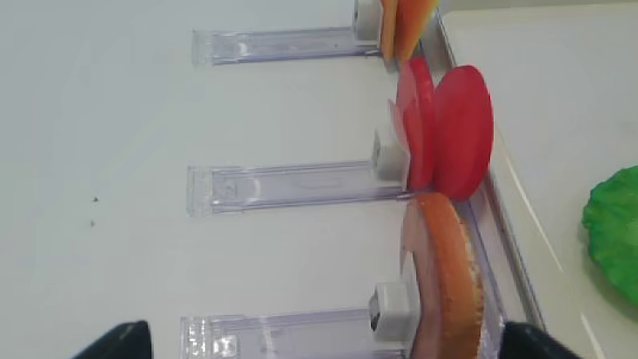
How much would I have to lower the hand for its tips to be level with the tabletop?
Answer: 200 mm
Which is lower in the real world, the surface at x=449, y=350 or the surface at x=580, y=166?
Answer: the surface at x=580, y=166
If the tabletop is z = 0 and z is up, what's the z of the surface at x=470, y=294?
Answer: 92 mm
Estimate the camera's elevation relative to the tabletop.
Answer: 314 mm
